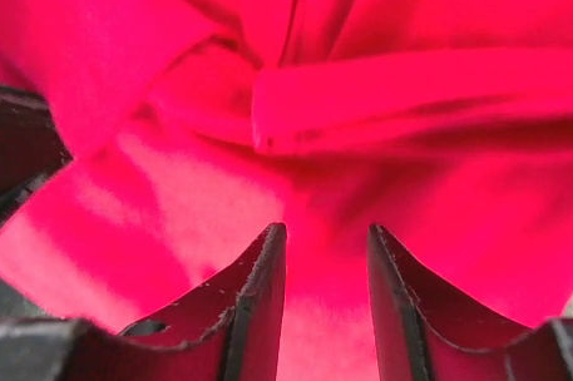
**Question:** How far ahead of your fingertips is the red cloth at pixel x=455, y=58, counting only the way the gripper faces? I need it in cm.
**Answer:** 2.4 centimetres

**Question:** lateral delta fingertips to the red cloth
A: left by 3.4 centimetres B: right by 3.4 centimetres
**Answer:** B

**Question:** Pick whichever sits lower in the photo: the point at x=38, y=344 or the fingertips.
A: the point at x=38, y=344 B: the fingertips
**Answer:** A

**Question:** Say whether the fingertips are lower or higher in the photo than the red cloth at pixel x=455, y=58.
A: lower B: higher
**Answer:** A

